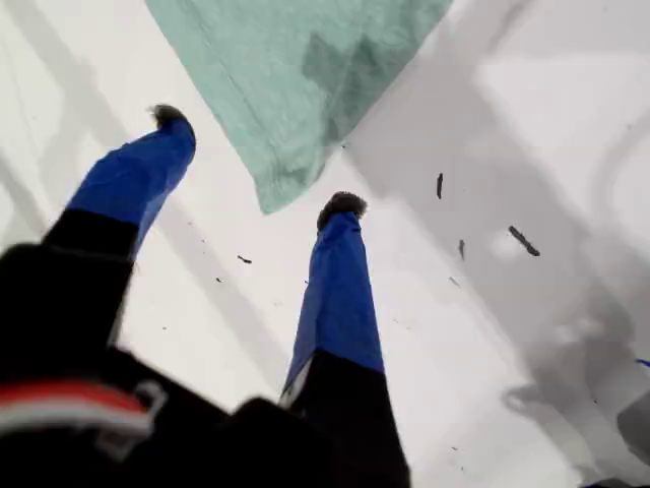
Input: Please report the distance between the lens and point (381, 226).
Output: approximately 9.1 in
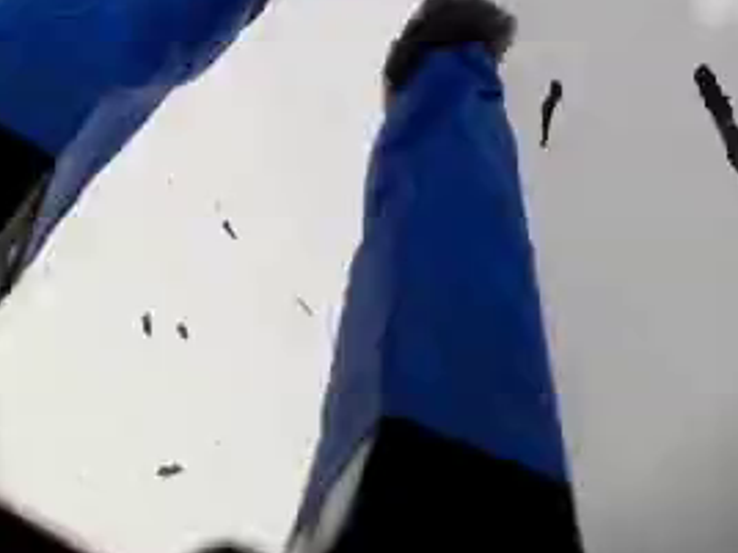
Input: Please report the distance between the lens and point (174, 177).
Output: approximately 9.0 in
